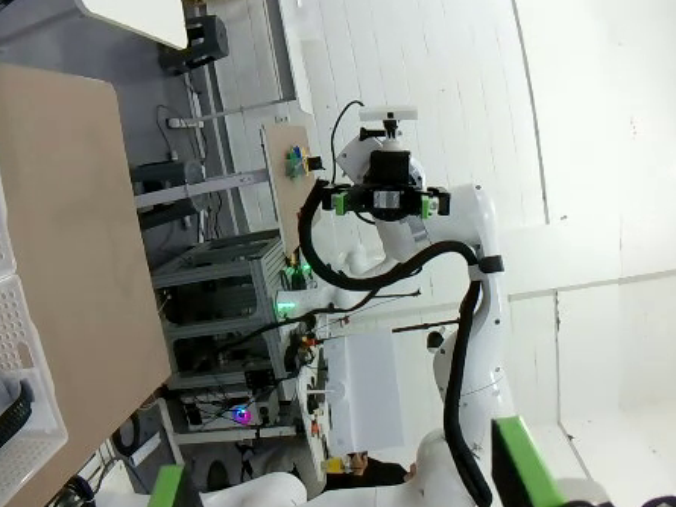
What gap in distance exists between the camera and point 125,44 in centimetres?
288.4

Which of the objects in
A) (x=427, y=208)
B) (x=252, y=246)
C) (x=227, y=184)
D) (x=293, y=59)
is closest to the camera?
(x=427, y=208)

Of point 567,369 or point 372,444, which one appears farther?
point 567,369

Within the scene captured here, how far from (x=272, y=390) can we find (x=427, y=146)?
2.23 metres

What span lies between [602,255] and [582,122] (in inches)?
42.53

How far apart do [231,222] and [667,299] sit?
3.75 meters

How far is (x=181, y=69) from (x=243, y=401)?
90.96 inches

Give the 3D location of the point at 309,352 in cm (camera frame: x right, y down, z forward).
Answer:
(-14.4, 49.5, 271.7)

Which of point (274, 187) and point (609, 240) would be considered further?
point (609, 240)

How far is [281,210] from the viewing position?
2456 mm

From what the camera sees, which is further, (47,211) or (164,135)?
(164,135)

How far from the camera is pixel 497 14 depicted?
12.852 feet

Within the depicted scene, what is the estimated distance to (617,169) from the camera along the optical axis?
3.99 metres

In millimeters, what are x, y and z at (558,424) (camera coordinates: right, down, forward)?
(1935, 1463, 4397)

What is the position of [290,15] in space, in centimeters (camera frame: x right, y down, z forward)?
(-29.5, -153.3, 332.6)

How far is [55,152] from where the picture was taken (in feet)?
2.53

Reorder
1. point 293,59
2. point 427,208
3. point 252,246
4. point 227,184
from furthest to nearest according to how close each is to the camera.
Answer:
point 293,59 > point 252,246 > point 227,184 > point 427,208

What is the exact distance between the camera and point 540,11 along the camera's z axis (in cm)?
386.0

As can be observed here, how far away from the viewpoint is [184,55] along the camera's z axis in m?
3.53

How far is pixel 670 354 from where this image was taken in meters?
4.17

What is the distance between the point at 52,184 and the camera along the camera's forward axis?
758mm

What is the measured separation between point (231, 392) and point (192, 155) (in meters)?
1.71

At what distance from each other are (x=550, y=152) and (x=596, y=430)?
234.5cm
